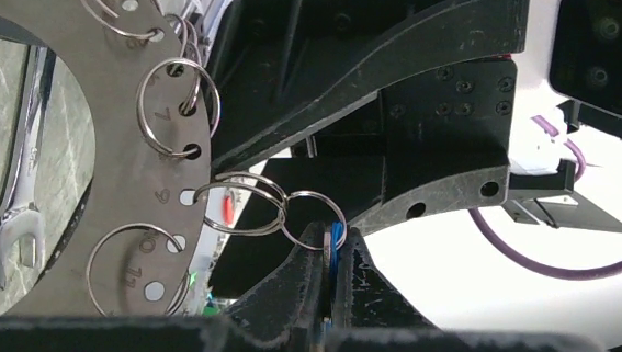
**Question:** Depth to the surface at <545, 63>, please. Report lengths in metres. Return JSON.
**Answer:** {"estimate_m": 0.180}

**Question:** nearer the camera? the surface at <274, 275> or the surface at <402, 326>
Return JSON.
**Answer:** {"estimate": "surface at <402, 326>"}

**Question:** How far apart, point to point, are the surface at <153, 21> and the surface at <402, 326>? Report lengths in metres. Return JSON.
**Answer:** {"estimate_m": 0.121}

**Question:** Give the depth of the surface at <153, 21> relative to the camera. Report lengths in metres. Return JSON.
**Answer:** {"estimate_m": 0.149}

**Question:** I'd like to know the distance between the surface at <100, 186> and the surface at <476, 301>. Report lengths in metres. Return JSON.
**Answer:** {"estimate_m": 2.237}

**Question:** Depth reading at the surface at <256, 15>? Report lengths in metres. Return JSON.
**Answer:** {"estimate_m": 0.164}

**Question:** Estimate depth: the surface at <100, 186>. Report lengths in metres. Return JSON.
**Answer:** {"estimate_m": 0.141}

